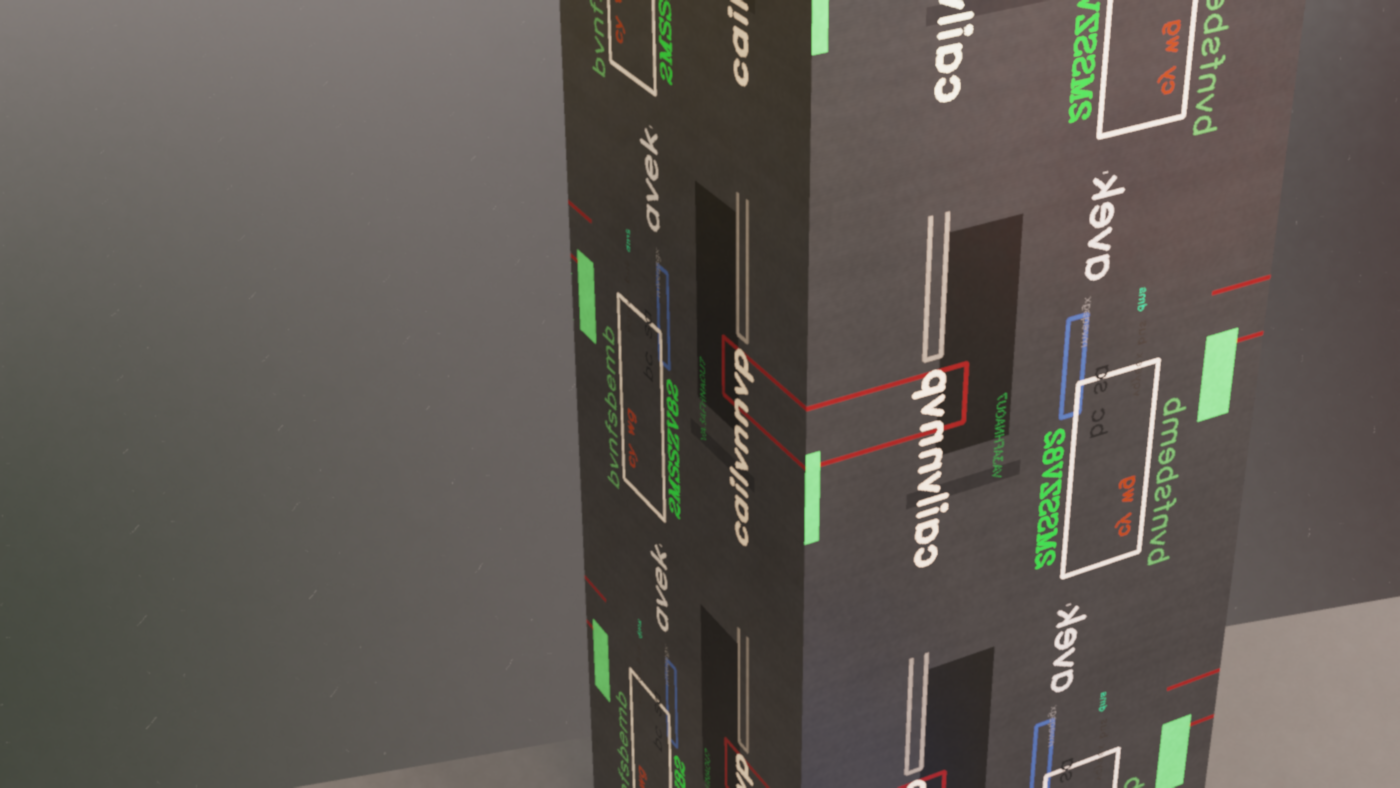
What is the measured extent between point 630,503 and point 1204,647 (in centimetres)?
8.8

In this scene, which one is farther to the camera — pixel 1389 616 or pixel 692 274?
pixel 1389 616

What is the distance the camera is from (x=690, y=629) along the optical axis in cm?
33.3

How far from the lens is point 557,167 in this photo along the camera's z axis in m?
2.859

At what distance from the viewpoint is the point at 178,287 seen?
258.5 centimetres

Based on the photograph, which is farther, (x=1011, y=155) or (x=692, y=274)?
(x=692, y=274)

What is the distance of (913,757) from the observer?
12.58 inches

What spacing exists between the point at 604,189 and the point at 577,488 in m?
1.892

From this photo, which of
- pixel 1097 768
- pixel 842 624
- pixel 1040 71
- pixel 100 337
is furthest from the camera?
pixel 100 337

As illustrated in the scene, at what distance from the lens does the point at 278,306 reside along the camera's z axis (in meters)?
2.542

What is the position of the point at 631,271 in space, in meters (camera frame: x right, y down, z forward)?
(-0.010, -0.017, 0.320)

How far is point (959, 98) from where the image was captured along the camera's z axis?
0.890 ft

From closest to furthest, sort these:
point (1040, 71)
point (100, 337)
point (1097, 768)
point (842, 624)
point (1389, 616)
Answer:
point (1040, 71) < point (842, 624) < point (1097, 768) < point (1389, 616) < point (100, 337)

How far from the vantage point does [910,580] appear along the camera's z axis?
304 mm

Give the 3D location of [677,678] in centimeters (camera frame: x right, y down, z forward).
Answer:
(-0.3, 4.3, 34.2)

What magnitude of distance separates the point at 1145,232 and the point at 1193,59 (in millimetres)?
23

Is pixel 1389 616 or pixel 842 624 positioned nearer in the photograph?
pixel 842 624

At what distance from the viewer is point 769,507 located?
0.978 feet

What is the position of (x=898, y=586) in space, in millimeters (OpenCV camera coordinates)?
(26, 26, 303)

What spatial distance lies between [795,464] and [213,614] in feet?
5.935

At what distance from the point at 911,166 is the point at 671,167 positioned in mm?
40

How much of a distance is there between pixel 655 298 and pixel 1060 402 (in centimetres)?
5.7

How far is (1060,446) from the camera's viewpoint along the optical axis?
30.6 cm
